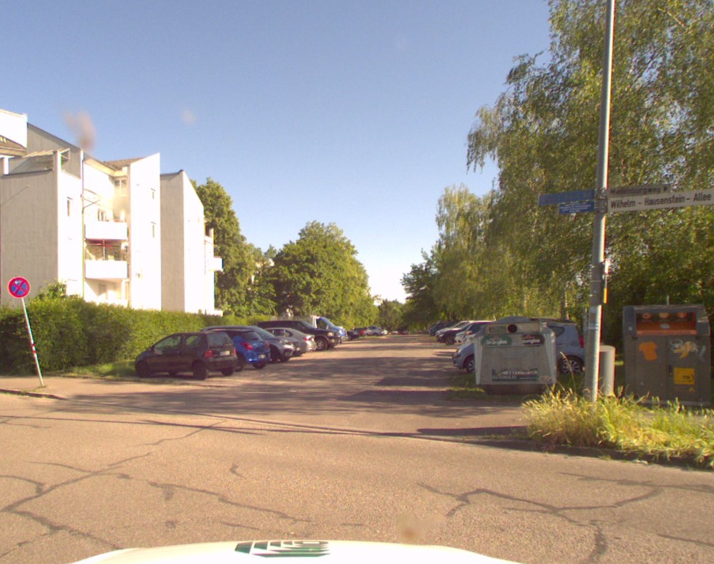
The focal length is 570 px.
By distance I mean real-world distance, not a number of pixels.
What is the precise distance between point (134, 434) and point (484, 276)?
136 feet

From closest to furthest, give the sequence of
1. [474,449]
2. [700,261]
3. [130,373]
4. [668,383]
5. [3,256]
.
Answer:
1. [474,449]
2. [668,383]
3. [700,261]
4. [130,373]
5. [3,256]

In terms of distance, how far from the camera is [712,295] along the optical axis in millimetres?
14711

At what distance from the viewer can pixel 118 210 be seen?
41.5 meters

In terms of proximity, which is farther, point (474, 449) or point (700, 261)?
point (700, 261)

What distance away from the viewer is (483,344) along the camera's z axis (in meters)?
11.9

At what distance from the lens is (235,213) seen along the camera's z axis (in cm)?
7249

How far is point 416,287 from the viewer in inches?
3196

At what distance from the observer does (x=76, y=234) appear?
36484mm

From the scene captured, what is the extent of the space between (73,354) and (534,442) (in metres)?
18.4

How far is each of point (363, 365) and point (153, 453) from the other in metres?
13.2

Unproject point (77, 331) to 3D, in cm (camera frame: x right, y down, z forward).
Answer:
(-1106, 188, 2103)

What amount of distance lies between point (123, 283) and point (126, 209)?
5800 millimetres

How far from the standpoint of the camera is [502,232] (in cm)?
3293

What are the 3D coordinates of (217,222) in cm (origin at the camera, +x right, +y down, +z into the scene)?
(-1760, -728, 6932)

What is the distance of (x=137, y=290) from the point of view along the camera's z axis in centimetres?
4195

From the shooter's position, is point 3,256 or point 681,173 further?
point 3,256

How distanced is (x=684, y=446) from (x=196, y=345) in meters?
12.9

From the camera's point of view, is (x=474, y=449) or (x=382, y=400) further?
(x=382, y=400)

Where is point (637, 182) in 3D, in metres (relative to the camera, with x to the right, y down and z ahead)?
(8.14, -2.87, 18.80)

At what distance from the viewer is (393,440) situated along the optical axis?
8.31m

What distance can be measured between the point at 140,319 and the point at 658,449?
23699 mm

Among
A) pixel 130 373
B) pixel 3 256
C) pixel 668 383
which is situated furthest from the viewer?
pixel 3 256
